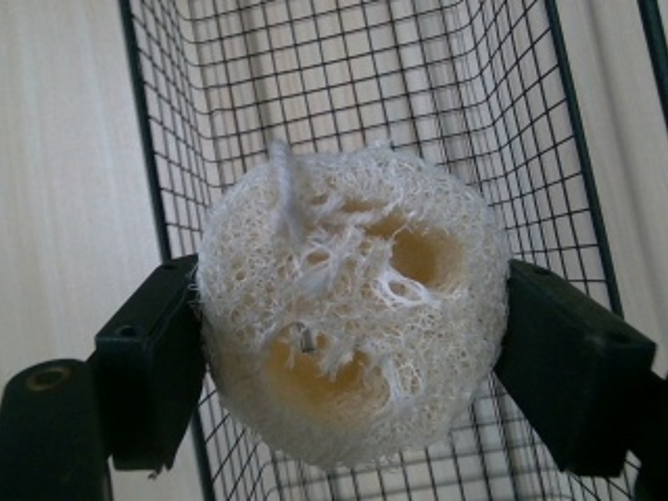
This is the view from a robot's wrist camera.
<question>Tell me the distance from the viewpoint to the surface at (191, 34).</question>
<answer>Somewhere near 9.4in.</answer>
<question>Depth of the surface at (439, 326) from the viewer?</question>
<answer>Maybe 2.9in.</answer>
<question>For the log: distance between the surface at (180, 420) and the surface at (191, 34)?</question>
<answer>I'd say 8.8in.</answer>
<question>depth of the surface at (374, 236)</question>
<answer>The depth is 2.8in.</answer>
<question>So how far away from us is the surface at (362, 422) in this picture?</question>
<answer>The depth is 2.9in.</answer>
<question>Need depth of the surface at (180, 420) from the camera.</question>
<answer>Its depth is about 3.0in.</answer>
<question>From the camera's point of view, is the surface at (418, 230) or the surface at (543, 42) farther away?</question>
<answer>The surface at (543, 42).</answer>
